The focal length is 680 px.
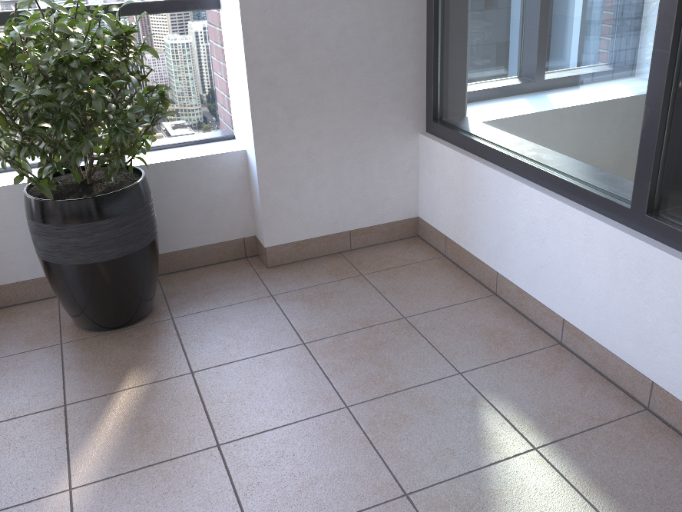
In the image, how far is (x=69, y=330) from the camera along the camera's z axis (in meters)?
2.59

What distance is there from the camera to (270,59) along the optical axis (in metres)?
2.65

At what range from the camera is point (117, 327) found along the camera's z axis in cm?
257

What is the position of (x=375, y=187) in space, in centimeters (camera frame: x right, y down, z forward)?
(15, -31, 305)

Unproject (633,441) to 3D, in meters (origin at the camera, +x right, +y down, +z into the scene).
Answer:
(0.82, 0.52, 1.88)

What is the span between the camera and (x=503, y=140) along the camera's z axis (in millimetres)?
2534

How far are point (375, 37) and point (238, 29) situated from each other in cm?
56

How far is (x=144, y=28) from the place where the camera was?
2.77m

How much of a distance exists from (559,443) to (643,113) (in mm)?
941

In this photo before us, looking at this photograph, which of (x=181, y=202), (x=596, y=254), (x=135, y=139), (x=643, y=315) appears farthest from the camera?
(x=181, y=202)

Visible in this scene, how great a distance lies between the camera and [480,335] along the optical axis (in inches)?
95.2

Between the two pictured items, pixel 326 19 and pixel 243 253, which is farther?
pixel 243 253

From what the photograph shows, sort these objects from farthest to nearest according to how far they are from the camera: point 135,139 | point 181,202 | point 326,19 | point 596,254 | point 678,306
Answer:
1. point 181,202
2. point 326,19
3. point 135,139
4. point 596,254
5. point 678,306

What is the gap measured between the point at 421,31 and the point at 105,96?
1382mm

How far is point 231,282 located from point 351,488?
1310 mm

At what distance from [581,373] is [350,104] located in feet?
4.65

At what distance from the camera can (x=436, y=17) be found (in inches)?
110

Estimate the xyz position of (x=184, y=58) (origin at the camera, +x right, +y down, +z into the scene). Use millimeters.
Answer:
(-654, -829, 2867)

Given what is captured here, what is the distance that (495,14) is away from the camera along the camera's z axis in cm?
242

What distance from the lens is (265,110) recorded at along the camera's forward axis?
2725 millimetres

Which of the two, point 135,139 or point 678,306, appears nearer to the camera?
point 678,306

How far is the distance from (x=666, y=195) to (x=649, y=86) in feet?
0.99

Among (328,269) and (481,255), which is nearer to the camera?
(481,255)
